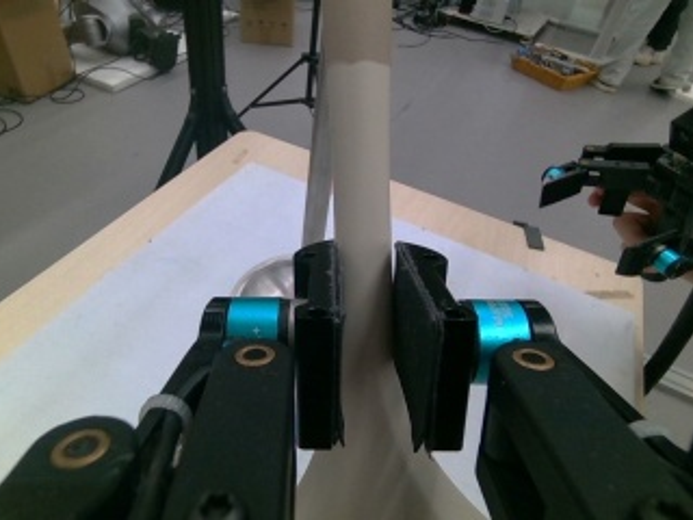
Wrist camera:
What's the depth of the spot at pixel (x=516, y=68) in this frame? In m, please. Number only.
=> 2.83
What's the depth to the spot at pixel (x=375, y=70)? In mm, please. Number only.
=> 97
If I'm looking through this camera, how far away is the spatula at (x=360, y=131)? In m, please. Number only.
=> 0.09
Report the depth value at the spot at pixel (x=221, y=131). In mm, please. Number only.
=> 1471
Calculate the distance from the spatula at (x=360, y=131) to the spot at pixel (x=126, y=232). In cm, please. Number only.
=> 51
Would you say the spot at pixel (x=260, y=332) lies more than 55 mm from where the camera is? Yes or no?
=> Yes
